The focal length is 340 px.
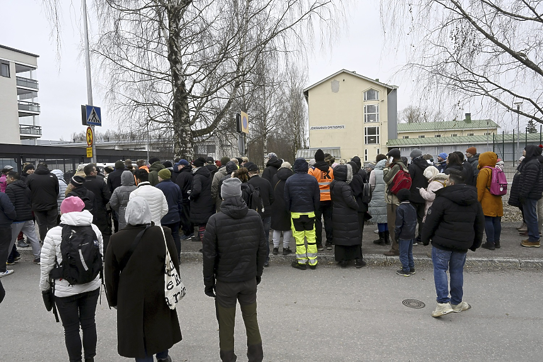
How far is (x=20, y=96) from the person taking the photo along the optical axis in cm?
5050

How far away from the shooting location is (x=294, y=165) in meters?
6.69

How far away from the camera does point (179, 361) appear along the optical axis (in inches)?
142

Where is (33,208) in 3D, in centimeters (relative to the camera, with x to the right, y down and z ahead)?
(-516, 60, 738)

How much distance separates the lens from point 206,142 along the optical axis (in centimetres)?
1371

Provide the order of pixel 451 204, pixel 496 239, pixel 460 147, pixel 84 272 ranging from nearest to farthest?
pixel 84 272, pixel 451 204, pixel 496 239, pixel 460 147

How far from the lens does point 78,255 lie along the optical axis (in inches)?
129

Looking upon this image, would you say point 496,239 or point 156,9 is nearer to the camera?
point 496,239

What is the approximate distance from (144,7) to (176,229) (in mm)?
6803

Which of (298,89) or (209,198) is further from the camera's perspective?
(298,89)

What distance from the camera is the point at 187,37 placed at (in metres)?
10.4

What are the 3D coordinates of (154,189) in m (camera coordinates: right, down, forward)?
(-1.65, 0.12, 4.80)

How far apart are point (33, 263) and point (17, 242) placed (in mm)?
2312

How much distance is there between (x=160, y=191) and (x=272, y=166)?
3.56 m

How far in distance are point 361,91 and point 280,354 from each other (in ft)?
151

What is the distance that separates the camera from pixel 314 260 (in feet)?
21.4

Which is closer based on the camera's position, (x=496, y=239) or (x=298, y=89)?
(x=496, y=239)

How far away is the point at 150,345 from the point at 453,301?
3.81 meters

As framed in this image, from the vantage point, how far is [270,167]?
8086 millimetres

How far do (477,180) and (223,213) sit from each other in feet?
20.5

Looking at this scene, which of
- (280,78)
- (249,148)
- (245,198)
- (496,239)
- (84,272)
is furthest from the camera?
(249,148)

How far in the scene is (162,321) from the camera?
3.10m

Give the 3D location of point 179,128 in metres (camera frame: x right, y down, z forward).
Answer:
(-2.94, -1.69, 10.91)
